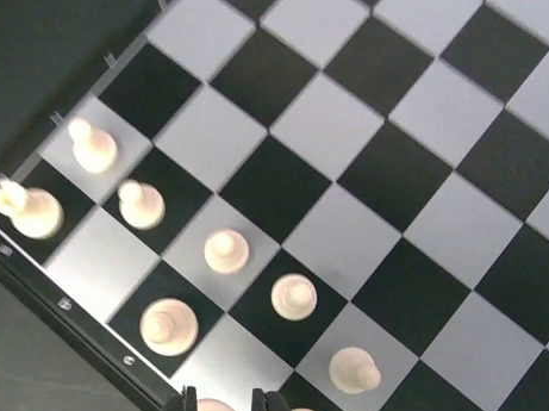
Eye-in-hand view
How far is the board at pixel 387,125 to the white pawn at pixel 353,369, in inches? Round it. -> Between the board at pixel 387,125 and the white pawn at pixel 353,369, the distance is 4 inches.
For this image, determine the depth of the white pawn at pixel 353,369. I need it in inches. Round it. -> The white pawn at pixel 353,369 appears at a camera distance of 6 inches.
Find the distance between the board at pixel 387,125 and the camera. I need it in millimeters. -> The camera is separated from the board at pixel 387,125 by 176 millimeters.
